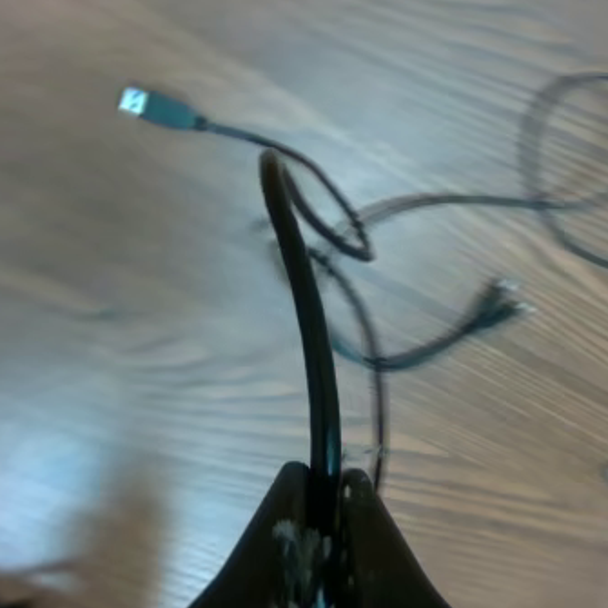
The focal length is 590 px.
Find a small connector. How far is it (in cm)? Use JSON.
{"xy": [147, 106], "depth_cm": 33.5}
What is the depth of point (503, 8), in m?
0.371
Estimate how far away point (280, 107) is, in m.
0.353
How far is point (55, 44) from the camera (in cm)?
32.1
